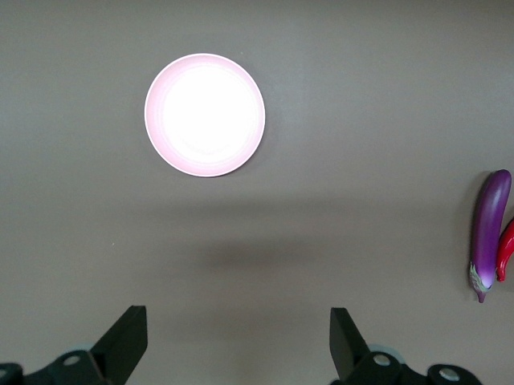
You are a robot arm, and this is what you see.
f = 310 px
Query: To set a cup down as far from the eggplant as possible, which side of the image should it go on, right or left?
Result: left
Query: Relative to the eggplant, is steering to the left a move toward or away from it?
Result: away from
